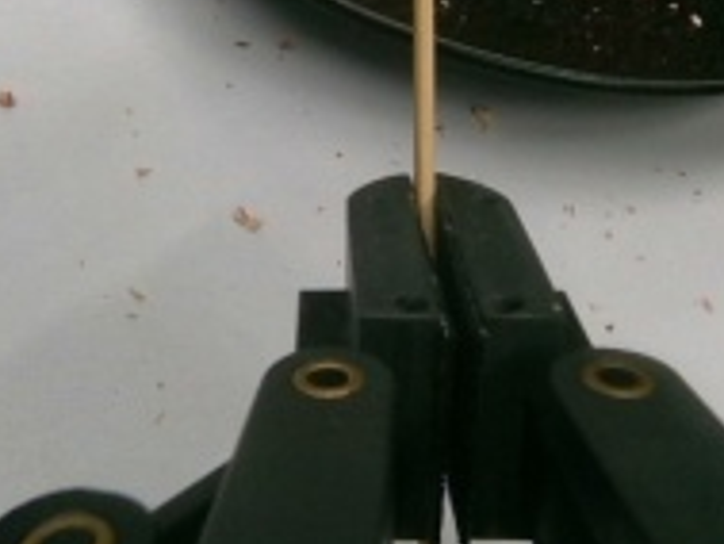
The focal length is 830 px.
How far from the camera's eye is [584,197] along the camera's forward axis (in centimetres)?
17.0

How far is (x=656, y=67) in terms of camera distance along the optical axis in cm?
16.2

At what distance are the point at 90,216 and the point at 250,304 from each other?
0.111 ft

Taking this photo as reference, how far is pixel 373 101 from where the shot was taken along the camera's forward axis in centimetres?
17.4

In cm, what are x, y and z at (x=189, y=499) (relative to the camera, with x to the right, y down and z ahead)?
(-1.4, 1.9, 7.0)

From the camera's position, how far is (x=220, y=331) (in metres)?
0.142

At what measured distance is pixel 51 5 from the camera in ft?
0.567

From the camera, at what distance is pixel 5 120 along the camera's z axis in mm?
156

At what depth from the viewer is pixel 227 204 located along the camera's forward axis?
0.155 meters

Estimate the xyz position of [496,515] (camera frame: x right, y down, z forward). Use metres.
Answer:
(0.013, 0.023, 0.081)

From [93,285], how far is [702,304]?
0.113m

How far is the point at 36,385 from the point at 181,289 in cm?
2.8

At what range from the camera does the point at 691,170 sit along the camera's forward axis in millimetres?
179

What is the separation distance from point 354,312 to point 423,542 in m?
0.027

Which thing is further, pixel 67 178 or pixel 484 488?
pixel 67 178

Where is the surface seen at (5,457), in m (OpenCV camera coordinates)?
(-0.054, 0.028, 0.126)

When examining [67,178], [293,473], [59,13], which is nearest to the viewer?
[293,473]

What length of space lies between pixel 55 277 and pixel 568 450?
10.2 cm

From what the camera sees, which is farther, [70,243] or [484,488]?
[70,243]

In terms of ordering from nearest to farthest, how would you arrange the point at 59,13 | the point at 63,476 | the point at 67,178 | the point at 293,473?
the point at 293,473, the point at 63,476, the point at 67,178, the point at 59,13

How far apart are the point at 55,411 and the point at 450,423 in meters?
0.073

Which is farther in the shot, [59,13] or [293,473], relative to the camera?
[59,13]

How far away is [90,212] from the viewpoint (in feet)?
0.489
